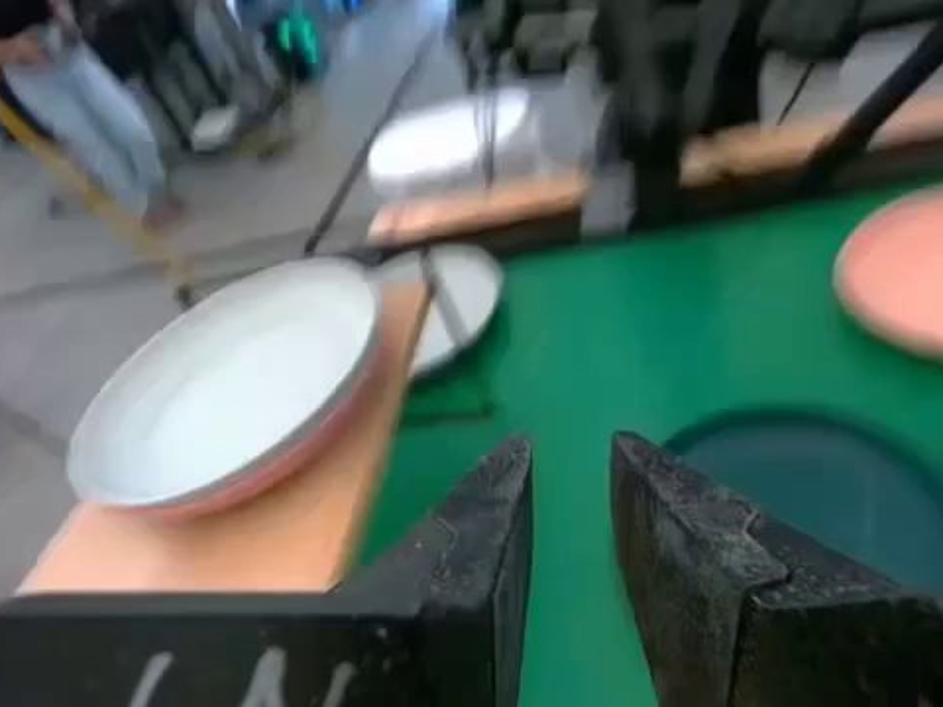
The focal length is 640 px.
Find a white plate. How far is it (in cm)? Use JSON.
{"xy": [222, 393], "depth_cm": 42.0}
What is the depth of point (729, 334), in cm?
54.2
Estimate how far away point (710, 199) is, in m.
0.673
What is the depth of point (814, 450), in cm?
43.3
